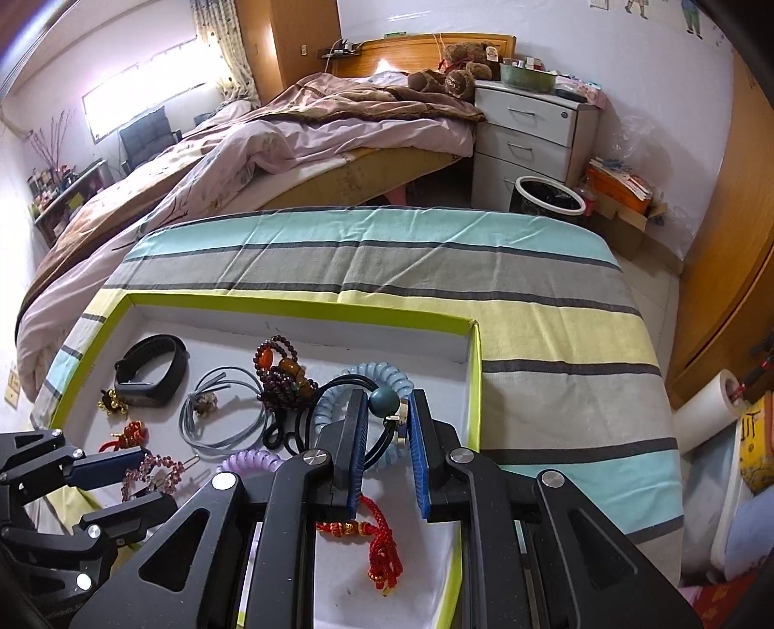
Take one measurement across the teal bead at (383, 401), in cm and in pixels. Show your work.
Actual size: about 1.2 cm
Opposite edges: (378, 388), (388, 415)
Apparent size = sqrt((388 - 378)^2 + (415 - 388)^2) = 29 px
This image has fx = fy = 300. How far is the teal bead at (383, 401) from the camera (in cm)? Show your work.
Distance = focal length * actual size / apparent size = 300 * 1.2 / 29 = 12.4 cm
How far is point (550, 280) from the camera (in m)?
0.189
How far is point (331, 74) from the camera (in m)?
1.480
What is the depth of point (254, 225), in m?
0.273
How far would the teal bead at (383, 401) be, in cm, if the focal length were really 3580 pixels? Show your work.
Distance = focal length * actual size / apparent size = 3580 * 1.2 / 29 = 148.1 cm
